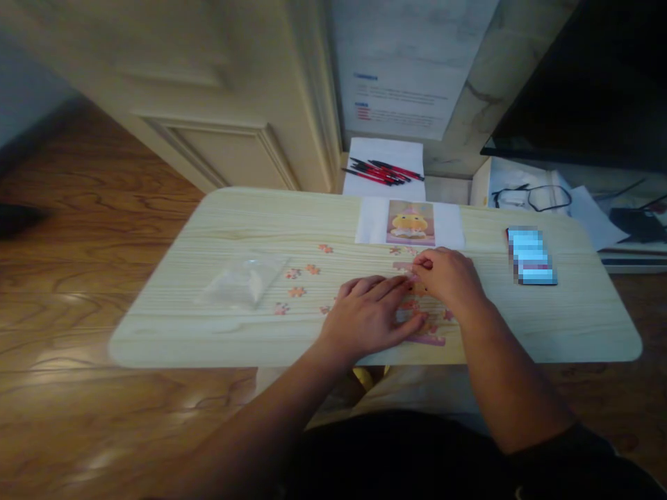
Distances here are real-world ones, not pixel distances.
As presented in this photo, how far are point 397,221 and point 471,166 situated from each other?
0.566 m

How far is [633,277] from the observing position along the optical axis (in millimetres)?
782

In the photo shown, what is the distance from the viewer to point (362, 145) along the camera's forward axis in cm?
62.5

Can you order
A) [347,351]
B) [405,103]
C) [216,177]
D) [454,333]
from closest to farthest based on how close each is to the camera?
[347,351] → [454,333] → [405,103] → [216,177]

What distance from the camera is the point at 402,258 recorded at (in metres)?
0.378

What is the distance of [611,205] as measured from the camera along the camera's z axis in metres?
0.530

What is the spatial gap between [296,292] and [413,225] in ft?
0.849

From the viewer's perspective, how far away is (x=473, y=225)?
0.396 metres

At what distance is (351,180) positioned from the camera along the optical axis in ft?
1.906

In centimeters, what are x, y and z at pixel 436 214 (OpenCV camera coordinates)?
(20.9, -9.9, 41.9)

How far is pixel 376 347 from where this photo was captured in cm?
27.1

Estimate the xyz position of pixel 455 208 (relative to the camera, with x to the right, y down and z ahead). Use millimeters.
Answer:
(256, -120, 421)

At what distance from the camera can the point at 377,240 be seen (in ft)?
1.314

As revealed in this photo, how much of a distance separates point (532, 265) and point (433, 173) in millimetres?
601

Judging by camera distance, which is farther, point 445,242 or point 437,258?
point 445,242

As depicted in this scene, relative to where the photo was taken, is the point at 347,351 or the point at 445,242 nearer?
the point at 347,351

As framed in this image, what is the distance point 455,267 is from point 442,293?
5.1 cm

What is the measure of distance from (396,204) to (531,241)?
30.1 centimetres

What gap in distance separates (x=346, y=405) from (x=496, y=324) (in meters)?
0.350

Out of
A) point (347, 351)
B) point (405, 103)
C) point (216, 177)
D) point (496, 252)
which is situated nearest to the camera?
point (347, 351)

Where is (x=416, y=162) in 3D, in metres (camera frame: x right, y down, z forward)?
(0.227, -0.328, 0.580)

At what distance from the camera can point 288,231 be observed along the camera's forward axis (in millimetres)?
432

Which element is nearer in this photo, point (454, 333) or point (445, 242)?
point (454, 333)
